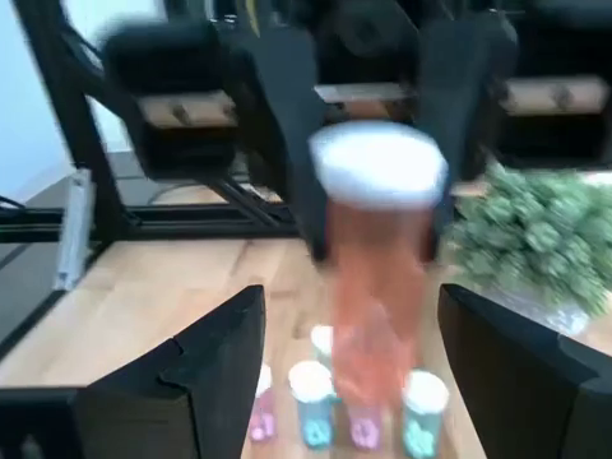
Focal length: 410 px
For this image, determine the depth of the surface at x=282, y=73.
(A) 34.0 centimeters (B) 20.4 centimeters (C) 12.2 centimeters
C

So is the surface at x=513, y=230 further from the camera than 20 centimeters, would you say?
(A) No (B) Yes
B

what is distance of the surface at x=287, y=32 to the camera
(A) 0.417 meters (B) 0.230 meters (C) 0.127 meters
C

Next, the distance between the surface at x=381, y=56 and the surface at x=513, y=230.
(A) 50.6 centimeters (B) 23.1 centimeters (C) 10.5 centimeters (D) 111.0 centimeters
B

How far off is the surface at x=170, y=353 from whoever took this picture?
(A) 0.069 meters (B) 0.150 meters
A

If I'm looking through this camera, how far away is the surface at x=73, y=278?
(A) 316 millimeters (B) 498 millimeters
B

